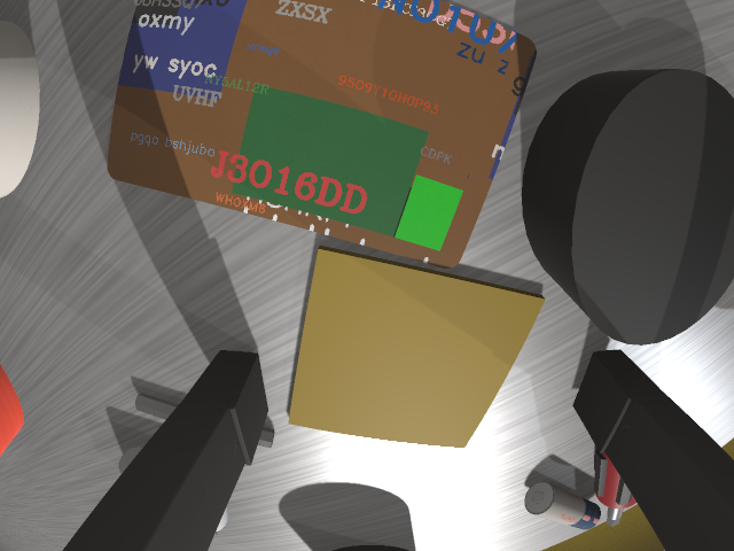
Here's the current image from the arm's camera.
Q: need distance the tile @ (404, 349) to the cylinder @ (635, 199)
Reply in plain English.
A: Best guess: 6.2 cm.
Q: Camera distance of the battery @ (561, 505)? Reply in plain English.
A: About 11.2 cm from the camera.
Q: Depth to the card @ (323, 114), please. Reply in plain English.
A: Around 6.8 cm.
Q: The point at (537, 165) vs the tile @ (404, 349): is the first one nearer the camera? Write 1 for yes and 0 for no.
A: 1
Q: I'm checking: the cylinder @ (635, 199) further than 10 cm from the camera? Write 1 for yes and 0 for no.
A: 0
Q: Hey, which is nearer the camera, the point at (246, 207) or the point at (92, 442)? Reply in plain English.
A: The point at (246, 207) is in front.
